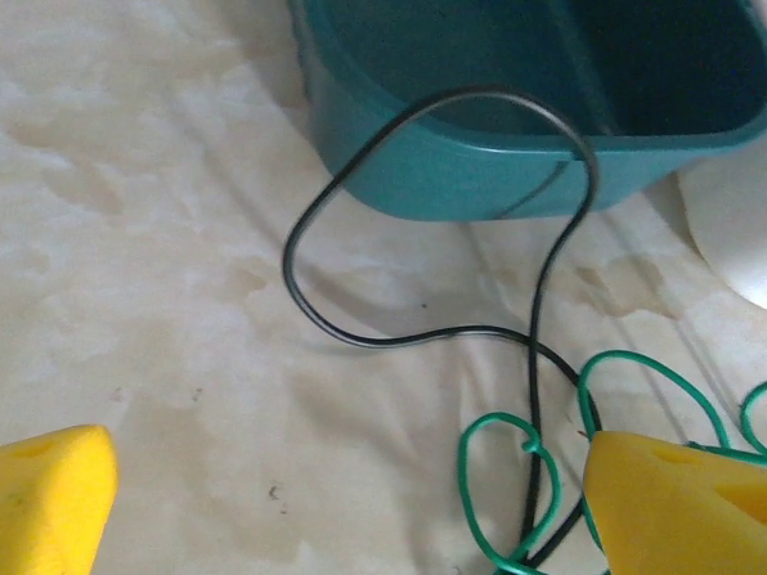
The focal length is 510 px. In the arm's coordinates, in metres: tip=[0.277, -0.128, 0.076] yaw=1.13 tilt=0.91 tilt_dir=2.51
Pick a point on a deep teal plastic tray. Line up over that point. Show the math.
Deep teal plastic tray: pixel (645, 48)
Spot straight below the gripper: (298, 474)
Error right in the picture ≈ 0.135 m
Error up in the picture ≈ 0.168 m
Picture right, in the arm's axes = (cos(yaw), sin(yaw)) = (cos(1.13), sin(1.13)) = (0.427, 0.904)
Picture up, in the arm's axes = (-sin(yaw), cos(yaw)) = (-0.904, 0.427)
Move = error right · picture right + error up · picture up = 0.135 · (0.427, 0.904) + 0.168 · (-0.904, 0.427) = (-0.094, 0.194) m
Goal = tip + move = (0.277, -0.128) + (-0.094, 0.194) = (0.183, 0.066) m
Length of the move = √((-0.094)² + 0.194²) = 0.216 m
Lined up before moving (within 0.02 m)? 0.216 ≥ 0.02, so no
